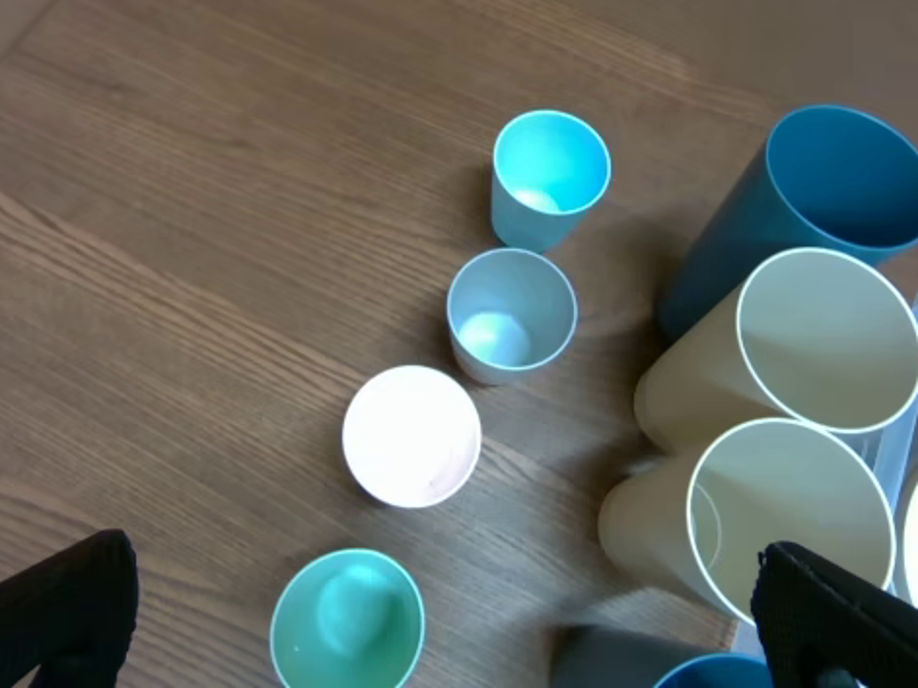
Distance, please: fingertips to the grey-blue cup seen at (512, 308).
That's about 351mm.
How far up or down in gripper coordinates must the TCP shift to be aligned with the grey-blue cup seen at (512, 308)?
It's 101mm down in the gripper's frame.
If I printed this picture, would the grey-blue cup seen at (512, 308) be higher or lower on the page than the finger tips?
In the picture, the grey-blue cup seen at (512, 308) appears higher than the finger tips.
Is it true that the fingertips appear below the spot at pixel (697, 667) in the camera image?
No.
